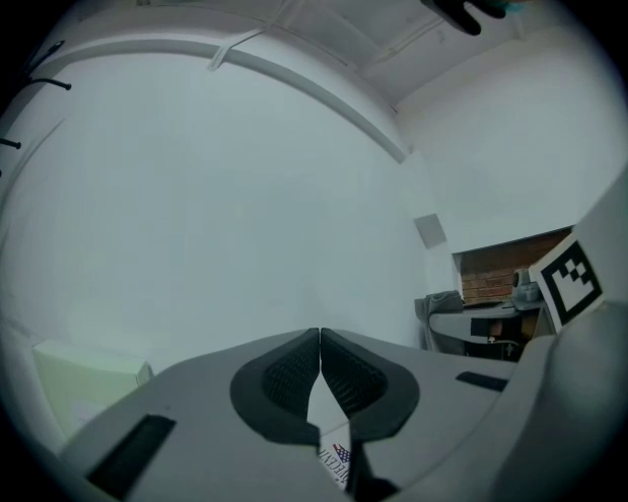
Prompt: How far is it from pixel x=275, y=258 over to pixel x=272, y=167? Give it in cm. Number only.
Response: 25.8

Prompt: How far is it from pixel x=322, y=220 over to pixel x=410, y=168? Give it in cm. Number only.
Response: 90.7

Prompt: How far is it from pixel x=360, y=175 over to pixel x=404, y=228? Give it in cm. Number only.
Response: 37.2

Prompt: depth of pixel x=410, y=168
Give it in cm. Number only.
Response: 88.1

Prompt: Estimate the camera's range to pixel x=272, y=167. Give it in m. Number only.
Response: 0.399

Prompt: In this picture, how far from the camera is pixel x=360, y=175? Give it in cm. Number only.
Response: 62.3

